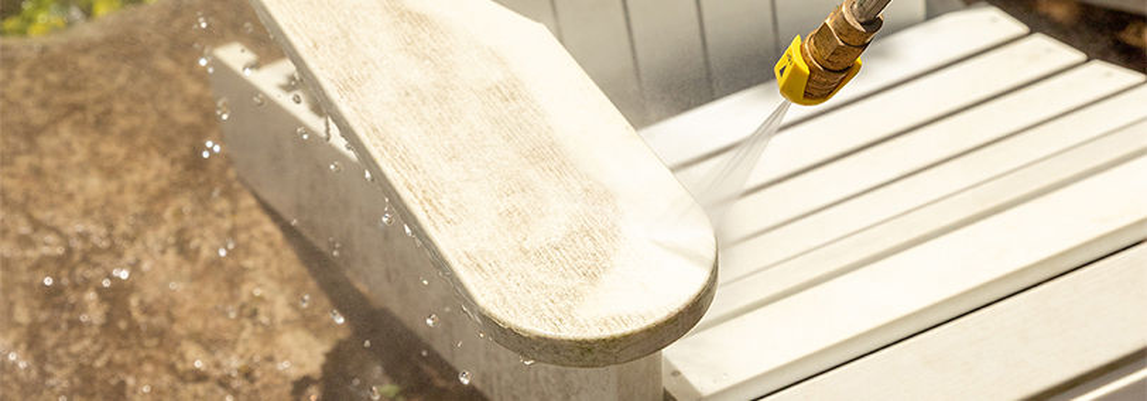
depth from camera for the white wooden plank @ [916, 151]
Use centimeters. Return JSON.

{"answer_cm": 134}

